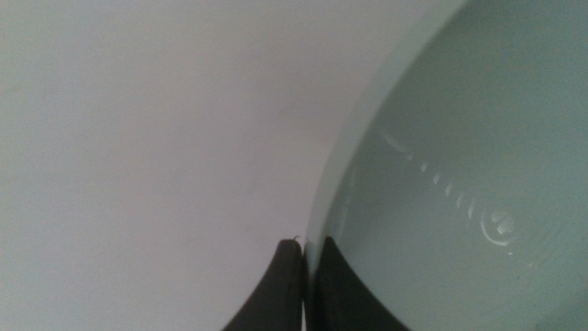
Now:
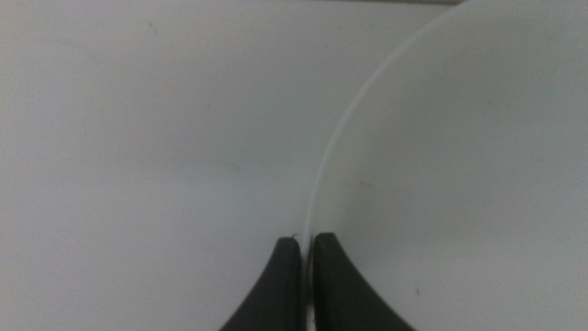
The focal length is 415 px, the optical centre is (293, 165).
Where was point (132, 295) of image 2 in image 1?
out of view
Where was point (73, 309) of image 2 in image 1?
out of view
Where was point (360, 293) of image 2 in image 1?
on the gripper
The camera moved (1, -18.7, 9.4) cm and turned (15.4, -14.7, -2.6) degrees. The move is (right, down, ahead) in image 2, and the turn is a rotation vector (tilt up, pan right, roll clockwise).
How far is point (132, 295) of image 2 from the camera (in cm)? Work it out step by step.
In image 1: out of view, so can't triangulate
Depth by eye ~ 13.4 cm
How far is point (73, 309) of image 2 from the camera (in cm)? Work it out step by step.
In image 1: out of view, so can't triangulate
Depth by eye ~ 13.1 cm
